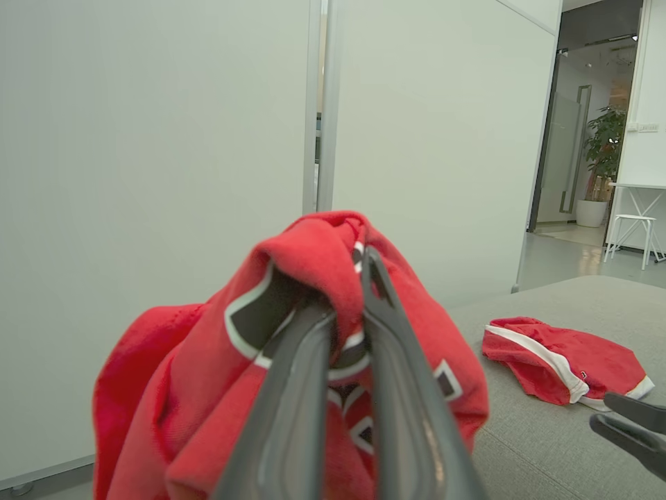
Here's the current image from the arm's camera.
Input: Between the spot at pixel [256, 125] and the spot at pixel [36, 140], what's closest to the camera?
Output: The spot at pixel [36, 140].
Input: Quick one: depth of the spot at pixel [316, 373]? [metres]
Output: 0.067 m.
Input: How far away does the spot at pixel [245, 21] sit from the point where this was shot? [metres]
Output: 0.663 m.
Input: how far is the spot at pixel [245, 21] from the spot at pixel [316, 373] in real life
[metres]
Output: 0.788 m.
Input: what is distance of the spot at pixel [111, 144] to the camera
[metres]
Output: 0.591 m.
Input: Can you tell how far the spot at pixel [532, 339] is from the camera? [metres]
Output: 0.557 m.
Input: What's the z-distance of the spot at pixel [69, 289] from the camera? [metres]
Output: 0.606 m.
